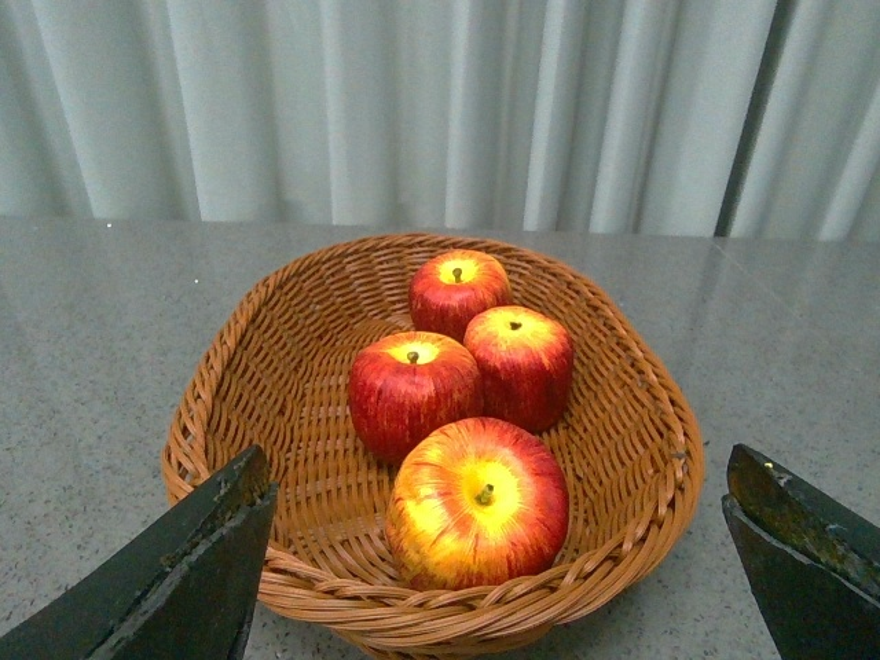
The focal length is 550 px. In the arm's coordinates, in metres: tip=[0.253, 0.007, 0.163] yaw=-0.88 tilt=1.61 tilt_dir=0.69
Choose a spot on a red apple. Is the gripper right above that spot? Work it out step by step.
Red apple: at (462, 282)
Going straight down, the gripper lands: below the picture
Offset right in the picture: about 0.010 m
Offset up in the picture: about 0.251 m
Picture right, in the arm's axes = (cos(yaw), sin(yaw)) = (cos(-0.88), sin(-0.88)) = (0.637, -0.771)
Picture up, in the arm's axes = (-sin(yaw), cos(yaw)) = (0.771, 0.637)
Move = offset right * picture right + offset up * picture up = 0.010 * (0.637, -0.771) + 0.251 * (0.771, 0.637) = (0.200, 0.152) m
New position = tip + move = (0.253, 0.007) + (0.200, 0.152) = (0.453, 0.159) m
Length of the move = sqrt(0.200^2 + 0.152^2) = 0.251 m
Lined up (within 0.02 m)? 0.251 >= 0.02, so no
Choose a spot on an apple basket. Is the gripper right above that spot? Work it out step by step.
Apple basket: at (267, 388)
Going straight down, the gripper lands: below the picture
Offset right in the picture: about -0.105 m
Offset up in the picture: about 0.192 m
Picture right, in the arm's axes = (cos(yaw), sin(yaw)) = (cos(-0.88), sin(-0.88)) = (0.637, -0.771)
Picture up, in the arm's axes = (-sin(yaw), cos(yaw)) = (0.771, 0.637)
Move = offset right * picture right + offset up * picture up = -0.105 * (0.637, -0.771) + 0.192 * (0.771, 0.637) = (0.081, 0.203) m
New position = tip + move = (0.253, 0.007) + (0.081, 0.203) = (0.334, 0.210) m
Length of the move = sqrt(0.081^2 + 0.203^2) = 0.219 m
Lined up (within 0.02 m)? 0.219 >= 0.02, so no
